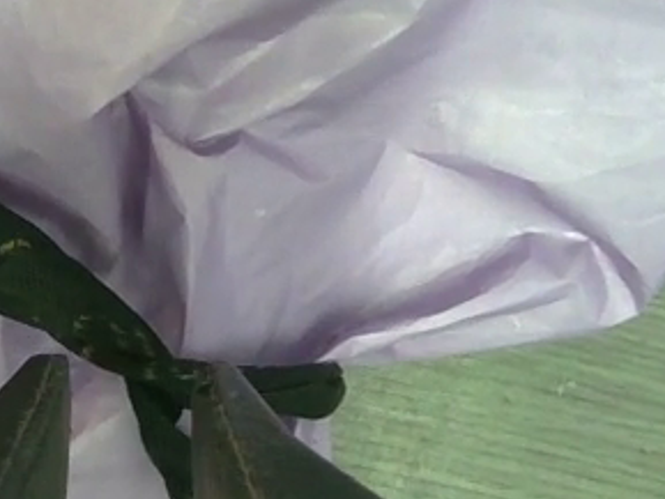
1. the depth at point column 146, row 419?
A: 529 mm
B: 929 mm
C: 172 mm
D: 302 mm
C
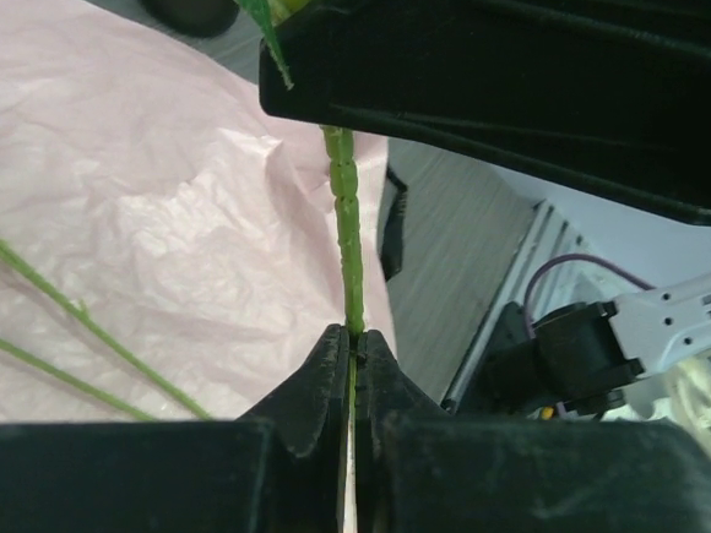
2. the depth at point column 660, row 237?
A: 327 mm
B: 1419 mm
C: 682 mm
C
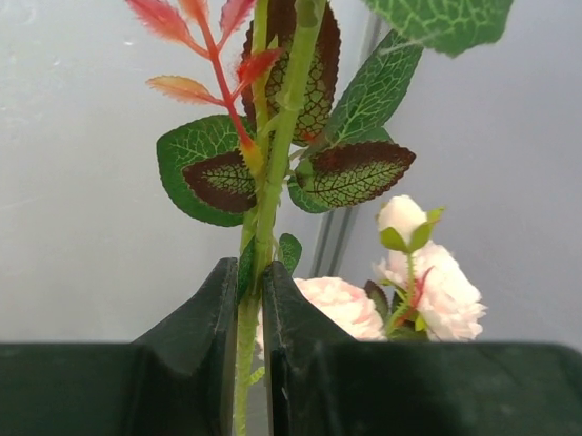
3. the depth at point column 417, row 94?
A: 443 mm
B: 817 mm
A
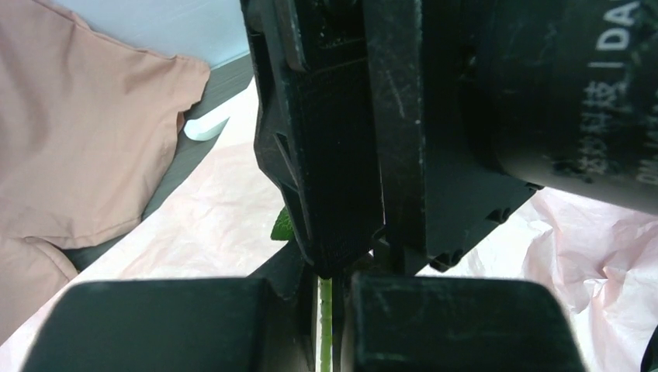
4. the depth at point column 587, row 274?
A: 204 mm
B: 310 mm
B
